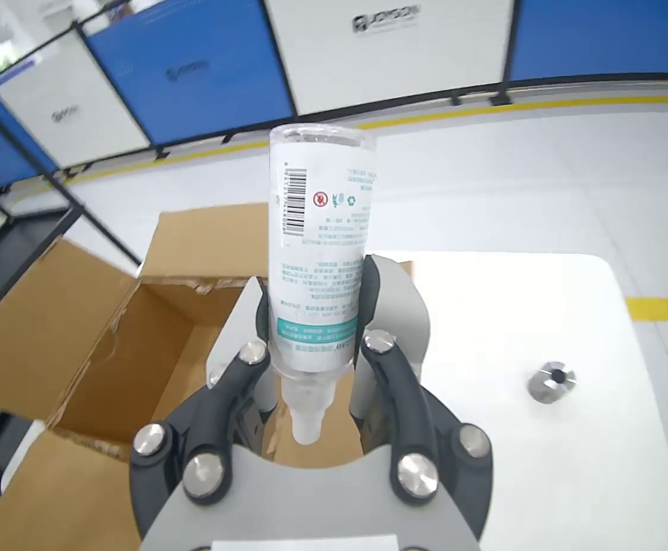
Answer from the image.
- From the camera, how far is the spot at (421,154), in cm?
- 180.7 cm
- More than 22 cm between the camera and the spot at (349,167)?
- no
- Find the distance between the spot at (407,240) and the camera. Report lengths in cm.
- 141.3 cm
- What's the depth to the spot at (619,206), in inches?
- 50.3 in
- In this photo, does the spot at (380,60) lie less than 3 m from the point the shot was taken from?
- yes
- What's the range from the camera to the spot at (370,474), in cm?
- 6.1 cm
